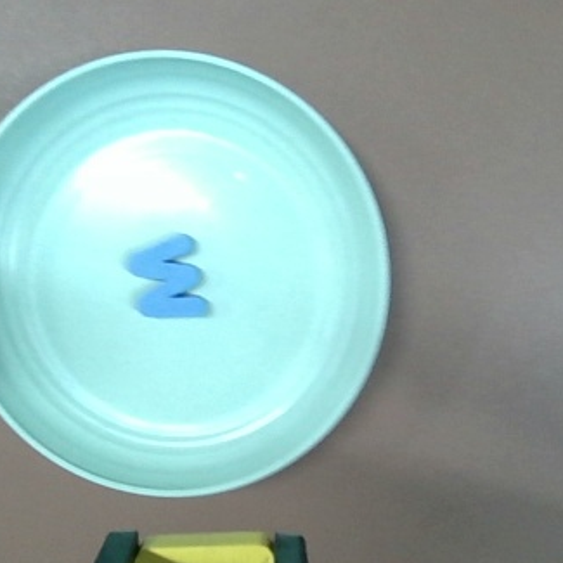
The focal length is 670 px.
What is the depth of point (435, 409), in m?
0.328
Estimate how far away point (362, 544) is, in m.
0.342
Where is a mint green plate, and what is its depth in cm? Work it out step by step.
Location: (174, 167)
Edge pixels: (168, 52), (168, 494)
Apparent size = 494 - 52 = 442 px
Actual size ~ 19.8 cm
Depth = focal length * actual size / apparent size = 670 * 19.8 / 442 = 30.0 cm
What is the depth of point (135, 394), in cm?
33.1
